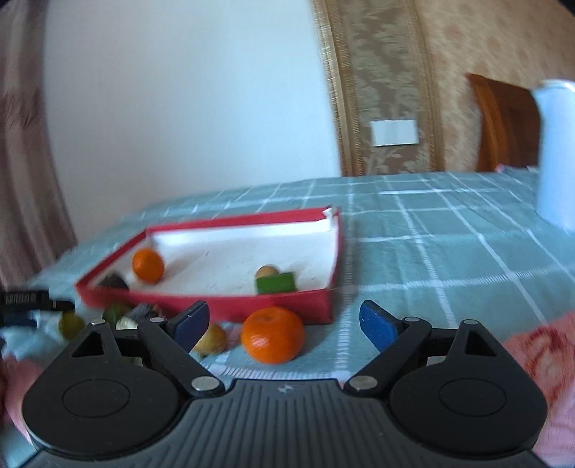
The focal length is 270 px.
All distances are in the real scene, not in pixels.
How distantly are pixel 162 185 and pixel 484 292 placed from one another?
103.1cm

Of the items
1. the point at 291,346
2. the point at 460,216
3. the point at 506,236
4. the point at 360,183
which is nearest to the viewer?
the point at 291,346

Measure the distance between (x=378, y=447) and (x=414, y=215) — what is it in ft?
1.301

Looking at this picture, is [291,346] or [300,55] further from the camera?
[300,55]

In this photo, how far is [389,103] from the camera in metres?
0.791

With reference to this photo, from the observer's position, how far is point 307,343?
193 mm

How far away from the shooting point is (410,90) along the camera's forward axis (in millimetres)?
772

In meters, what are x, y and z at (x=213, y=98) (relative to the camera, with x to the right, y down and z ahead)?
(-0.254, -0.504, 0.844)

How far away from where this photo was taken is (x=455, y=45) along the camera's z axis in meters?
0.730

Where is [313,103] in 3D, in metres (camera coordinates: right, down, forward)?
(0.104, -0.484, 0.869)

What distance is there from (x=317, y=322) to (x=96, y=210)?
3.761 feet

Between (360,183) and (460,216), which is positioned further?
(360,183)

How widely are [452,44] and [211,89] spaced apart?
3.286 ft

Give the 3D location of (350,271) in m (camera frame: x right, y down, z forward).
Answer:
(0.069, 0.033, 0.273)

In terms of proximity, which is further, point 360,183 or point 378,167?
point 378,167

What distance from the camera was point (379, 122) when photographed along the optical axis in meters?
0.815

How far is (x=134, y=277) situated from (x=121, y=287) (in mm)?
60

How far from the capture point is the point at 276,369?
17.2 centimetres

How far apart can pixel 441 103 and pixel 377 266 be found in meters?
0.951

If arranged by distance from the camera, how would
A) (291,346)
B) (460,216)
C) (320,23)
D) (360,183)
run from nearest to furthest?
(291,346), (460,216), (360,183), (320,23)

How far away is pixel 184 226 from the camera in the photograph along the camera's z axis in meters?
0.410

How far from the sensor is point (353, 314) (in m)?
0.214

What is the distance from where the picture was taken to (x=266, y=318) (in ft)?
0.588
